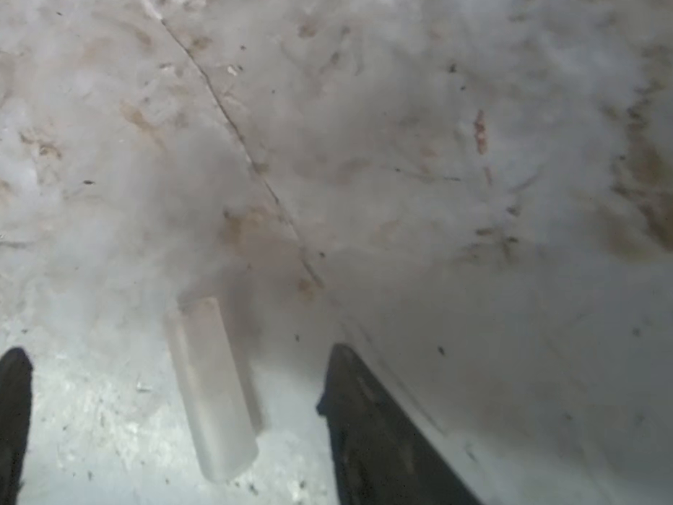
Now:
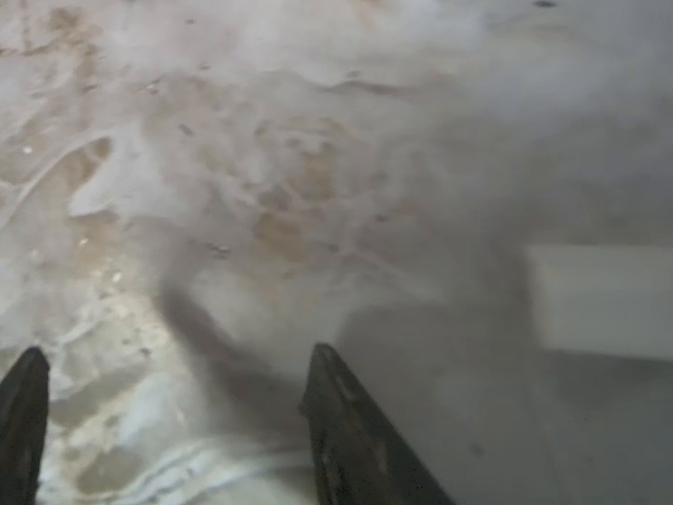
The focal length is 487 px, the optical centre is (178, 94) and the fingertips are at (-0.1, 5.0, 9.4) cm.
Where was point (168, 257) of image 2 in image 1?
out of view
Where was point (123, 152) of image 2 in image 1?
out of view
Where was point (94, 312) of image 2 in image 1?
out of view
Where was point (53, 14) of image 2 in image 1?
out of view
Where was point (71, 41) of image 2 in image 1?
out of view
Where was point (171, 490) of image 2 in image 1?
out of view
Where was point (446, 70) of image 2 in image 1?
[47, 228]
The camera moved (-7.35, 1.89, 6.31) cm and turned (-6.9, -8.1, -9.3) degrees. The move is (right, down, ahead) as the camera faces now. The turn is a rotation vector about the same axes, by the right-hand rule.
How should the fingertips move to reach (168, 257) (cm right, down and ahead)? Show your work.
Same point in image 1: out of view, so can't triangulate
Depth ≈ 11.5 cm
Right of the camera ≈ -0.2 cm
Down from the camera ≈ 3.6 cm
From the fingertips = (right, down, depth) − fingertips = (-0.2, 3.6, 11.5) − (-0.1, 5.0, 9.4) = (-0.1, -1.4, 2.1) cm
Would closing now pinch that exact spot? no
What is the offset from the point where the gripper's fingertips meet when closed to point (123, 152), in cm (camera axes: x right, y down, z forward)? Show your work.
Same point in image 1: out of view, so can't triangulate
Depth ≈ 12.1 cm
Right of the camera ≈ -1.3 cm
Down from the camera ≈ 1.3 cm
From the fingertips = (right, down, depth) − fingertips = (-1.3, 1.3, 12.1) − (-0.1, 5.0, 9.4) = (-1.2, -3.7, 2.7) cm
Would closing now pinch that exact spot? no
